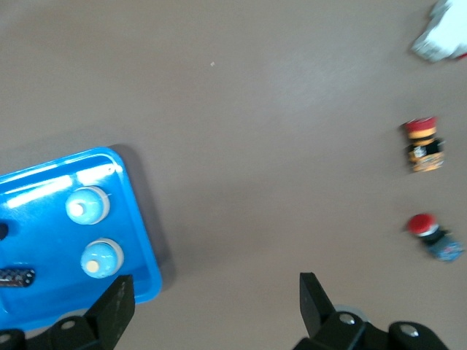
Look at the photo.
depth from camera for the bells near (87, 203)
Use inches.
17.4 in, roughly.
